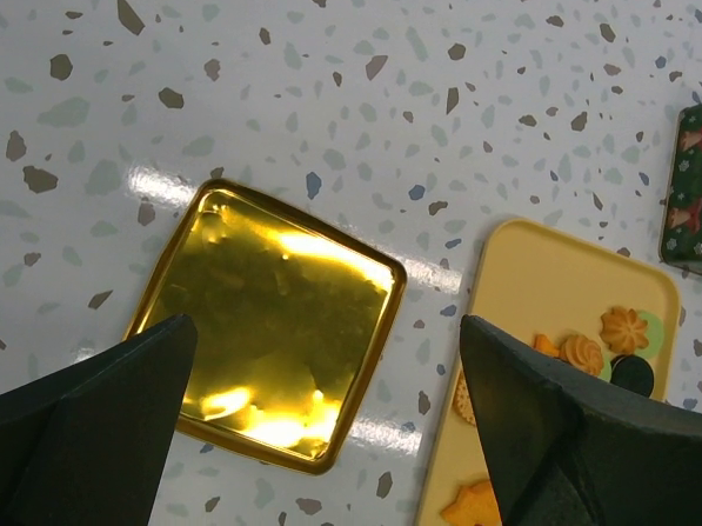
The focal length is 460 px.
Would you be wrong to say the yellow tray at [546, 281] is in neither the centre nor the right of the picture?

yes

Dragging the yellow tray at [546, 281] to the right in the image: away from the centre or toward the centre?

away from the centre

